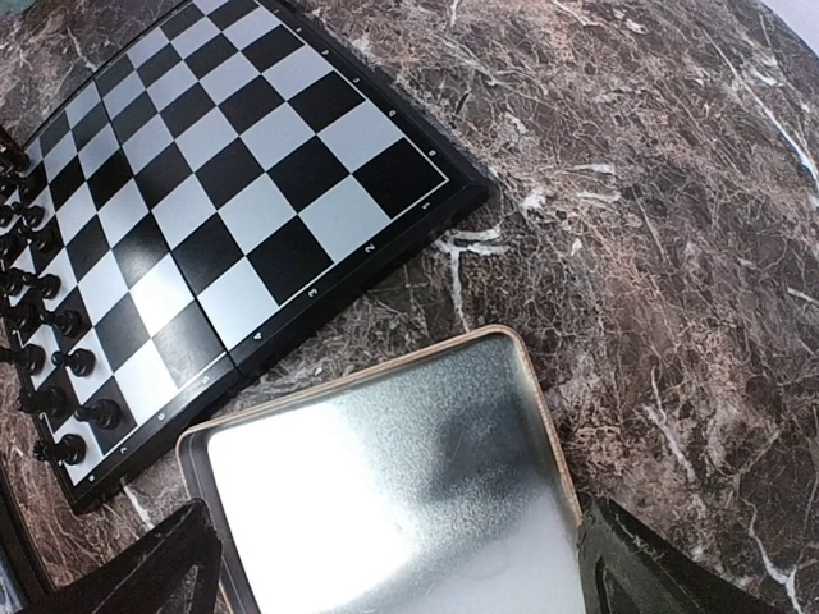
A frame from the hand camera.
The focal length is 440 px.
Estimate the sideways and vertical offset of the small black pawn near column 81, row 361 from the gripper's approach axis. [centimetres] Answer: Left 17 cm; down 2 cm.
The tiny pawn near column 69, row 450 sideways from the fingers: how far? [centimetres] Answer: Left 17 cm.
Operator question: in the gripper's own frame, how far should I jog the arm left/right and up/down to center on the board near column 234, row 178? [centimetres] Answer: Left 8 cm; up 6 cm.
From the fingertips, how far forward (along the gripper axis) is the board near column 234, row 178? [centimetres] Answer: 15 cm.
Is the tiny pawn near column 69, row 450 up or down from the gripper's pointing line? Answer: Down.
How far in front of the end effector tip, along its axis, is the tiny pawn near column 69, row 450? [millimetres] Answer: 66 mm.
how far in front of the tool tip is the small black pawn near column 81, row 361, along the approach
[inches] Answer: 4 in.
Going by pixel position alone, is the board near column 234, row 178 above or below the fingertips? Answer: Above.
